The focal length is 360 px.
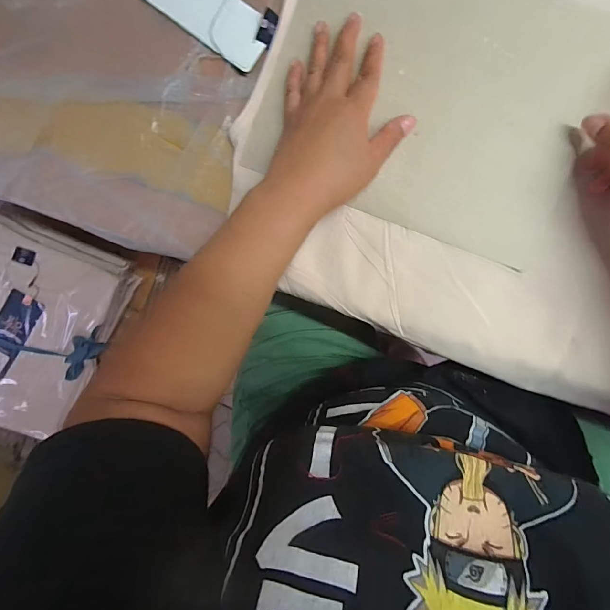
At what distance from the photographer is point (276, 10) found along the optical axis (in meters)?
0.279

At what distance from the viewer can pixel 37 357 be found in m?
0.526

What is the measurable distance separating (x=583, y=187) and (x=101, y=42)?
1.388 ft

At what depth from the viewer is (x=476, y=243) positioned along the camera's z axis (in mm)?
271

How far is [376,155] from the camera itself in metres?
0.257

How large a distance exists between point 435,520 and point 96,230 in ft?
1.137

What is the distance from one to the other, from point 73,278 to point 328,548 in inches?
18.24

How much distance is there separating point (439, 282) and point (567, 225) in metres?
0.106

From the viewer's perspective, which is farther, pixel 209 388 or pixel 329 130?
pixel 209 388

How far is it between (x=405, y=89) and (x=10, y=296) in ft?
1.747

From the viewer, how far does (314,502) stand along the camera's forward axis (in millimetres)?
188

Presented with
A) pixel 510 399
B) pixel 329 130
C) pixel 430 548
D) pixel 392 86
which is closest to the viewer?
pixel 430 548

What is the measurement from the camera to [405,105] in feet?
0.882

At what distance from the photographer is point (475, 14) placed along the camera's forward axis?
0.829 ft

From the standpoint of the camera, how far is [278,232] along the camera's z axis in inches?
9.73

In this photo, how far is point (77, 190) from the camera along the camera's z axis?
0.340m

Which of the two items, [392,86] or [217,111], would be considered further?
[217,111]

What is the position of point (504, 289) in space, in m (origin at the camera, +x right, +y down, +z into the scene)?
(0.160, -0.013, 0.271)

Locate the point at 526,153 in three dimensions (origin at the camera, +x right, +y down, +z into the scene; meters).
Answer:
(0.173, -0.119, 0.254)

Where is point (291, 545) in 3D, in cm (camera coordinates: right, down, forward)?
(-0.4, 10.5, 17.0)

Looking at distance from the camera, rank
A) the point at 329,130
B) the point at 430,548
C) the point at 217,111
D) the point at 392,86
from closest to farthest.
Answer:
the point at 430,548
the point at 329,130
the point at 392,86
the point at 217,111

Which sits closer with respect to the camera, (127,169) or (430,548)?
(430,548)

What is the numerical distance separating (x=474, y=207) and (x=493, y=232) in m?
0.025
